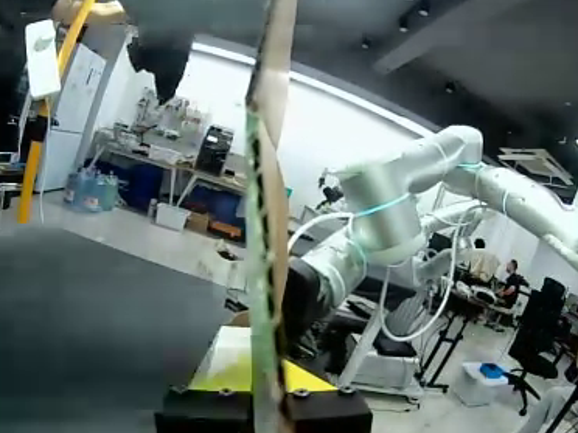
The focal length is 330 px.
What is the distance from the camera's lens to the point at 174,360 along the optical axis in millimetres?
370

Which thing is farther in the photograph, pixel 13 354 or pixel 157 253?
pixel 157 253

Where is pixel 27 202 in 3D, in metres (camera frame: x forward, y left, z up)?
(0.763, 0.787, 0.059)

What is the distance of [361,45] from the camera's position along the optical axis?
13.692 feet

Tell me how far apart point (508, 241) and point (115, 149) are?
6579mm

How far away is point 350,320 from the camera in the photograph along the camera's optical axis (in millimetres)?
2018

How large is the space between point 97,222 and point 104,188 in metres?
0.44

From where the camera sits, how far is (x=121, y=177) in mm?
4015

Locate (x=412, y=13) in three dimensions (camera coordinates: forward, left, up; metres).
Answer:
(2.886, -1.366, 2.220)

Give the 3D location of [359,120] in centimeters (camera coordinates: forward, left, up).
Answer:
(483.5, -109.5, 148.8)

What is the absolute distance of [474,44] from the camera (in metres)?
2.96

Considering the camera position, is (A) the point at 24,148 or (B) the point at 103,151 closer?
(A) the point at 24,148

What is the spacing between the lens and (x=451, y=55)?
3.45 meters

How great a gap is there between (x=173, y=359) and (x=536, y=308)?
121.58 inches

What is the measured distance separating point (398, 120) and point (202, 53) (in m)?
3.18

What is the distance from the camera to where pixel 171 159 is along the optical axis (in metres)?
4.11

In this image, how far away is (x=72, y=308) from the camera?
0.38 meters

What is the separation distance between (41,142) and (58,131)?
10.692ft

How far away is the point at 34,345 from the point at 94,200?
136.19 inches

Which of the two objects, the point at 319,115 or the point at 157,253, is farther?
the point at 319,115

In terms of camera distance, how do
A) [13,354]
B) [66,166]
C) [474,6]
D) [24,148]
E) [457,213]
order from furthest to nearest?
[66,166] → [24,148] → [474,6] → [457,213] → [13,354]

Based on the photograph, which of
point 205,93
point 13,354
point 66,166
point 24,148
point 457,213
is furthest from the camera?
point 205,93

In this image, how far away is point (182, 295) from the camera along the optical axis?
1.864 feet
